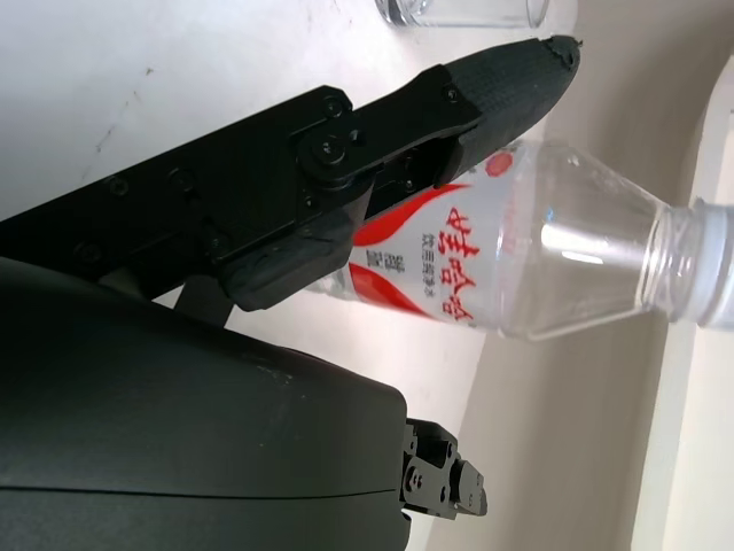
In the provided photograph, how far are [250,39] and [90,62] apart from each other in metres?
0.066

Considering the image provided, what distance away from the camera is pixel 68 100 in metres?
0.123

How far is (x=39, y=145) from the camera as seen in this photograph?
0.119 m

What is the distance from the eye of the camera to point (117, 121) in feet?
0.444

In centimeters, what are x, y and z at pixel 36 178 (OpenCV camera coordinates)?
(-9.1, -2.6, 11.9)

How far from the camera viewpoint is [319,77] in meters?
0.212

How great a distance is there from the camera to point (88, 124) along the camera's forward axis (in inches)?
5.05

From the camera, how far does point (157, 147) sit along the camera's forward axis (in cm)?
14.9

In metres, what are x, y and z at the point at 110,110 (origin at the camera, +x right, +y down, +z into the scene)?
(-0.079, -0.049, 0.133)

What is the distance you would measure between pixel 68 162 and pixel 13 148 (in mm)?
13

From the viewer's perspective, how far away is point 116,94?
0.134 metres

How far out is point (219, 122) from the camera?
0.169 m

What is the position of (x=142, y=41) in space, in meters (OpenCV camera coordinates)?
(-0.072, -0.073, 0.138)

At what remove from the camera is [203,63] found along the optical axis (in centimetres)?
15.8
